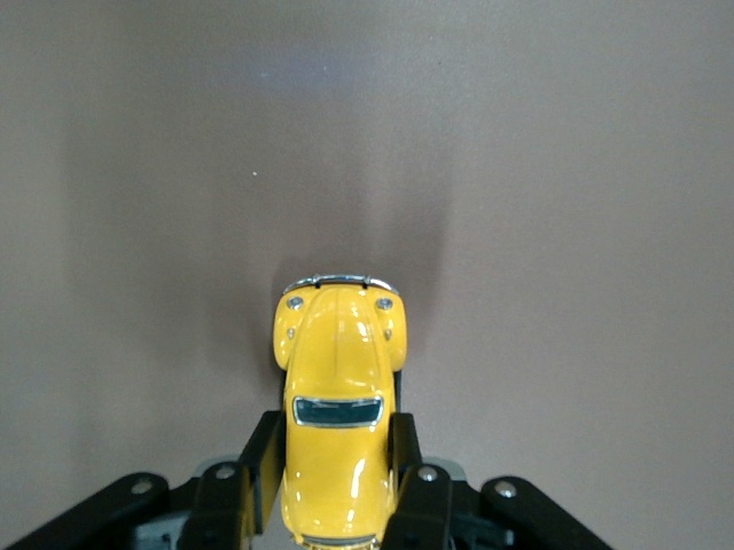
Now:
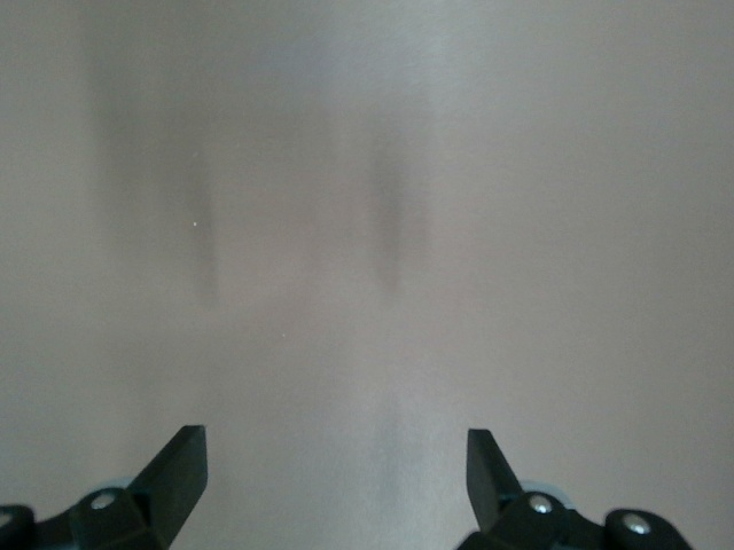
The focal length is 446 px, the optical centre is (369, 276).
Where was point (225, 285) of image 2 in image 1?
[289, 261]
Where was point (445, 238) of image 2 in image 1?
[583, 223]
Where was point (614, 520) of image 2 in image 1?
on the gripper
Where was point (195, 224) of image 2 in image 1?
[256, 173]
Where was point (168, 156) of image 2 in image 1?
[226, 74]
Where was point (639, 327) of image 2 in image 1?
out of view
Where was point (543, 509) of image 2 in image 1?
on the gripper
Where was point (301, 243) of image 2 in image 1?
[396, 212]
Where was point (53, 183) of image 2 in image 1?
[59, 97]
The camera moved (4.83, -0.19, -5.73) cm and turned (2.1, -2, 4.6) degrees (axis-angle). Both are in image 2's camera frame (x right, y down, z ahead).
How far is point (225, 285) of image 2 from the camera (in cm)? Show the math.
Match in image 1: (289, 261)
Lens distortion: small
With the camera's turn undone = (289, 261) rotated by (-2.1, 2, -4.6) degrees = (305, 283)
Shift in x = 305 − 225 = 80 px
Pixels from centre = 305 − 369 = -64 px
Depth = (focal length × move right − pixels from centre × move ahead) / shift = (446 × 4.83 − (-64) × (-5.73)) / 80 = (2154.18 − 366.72) / 80 = 1787.46 / 80 = 22.3 cm
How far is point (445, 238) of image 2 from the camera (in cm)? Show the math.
Match in image 1: (583, 223)
Lens distortion: small
With the camera's turn undone = (583, 223) rotated by (-2.1, 2, -4.6) degrees = (597, 221)
Shift in x = 597 − 445 = 152 px
Pixels from centre = 597 − 369 = 228 px
Depth = (focal length × move right − pixels from centre × move ahead) / shift = (446 × 4.83 − 228 × (-5.73)) / 152 = (2154.18 − (-1306.44)) / 152 = 3460.62 / 152 = 22.8 cm
